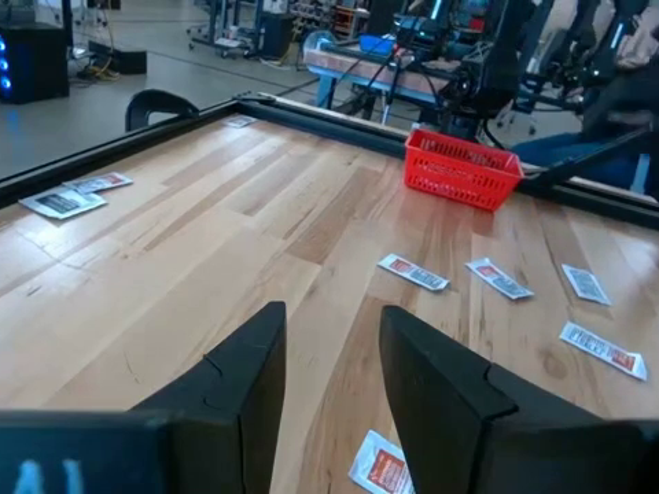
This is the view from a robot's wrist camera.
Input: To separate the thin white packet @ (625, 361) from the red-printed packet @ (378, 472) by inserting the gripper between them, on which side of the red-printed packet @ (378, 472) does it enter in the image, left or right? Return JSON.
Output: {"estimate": "right"}
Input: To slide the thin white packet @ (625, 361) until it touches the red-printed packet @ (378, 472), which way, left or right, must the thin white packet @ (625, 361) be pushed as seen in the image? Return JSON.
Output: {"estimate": "left"}
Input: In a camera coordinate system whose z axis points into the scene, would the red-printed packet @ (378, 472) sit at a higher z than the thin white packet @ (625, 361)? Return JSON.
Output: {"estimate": "no"}
